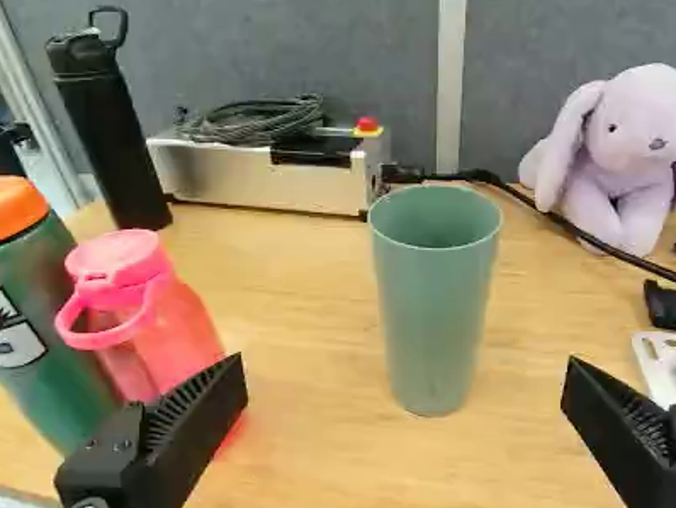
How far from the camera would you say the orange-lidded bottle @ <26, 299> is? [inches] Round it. 9 inches
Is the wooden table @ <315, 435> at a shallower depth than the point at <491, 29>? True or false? true
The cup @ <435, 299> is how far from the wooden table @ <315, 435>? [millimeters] 149 millimeters
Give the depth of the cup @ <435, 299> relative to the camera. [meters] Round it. 0.24 meters
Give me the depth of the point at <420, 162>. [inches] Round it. 29 inches
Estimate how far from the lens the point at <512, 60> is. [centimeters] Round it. 60 centimeters
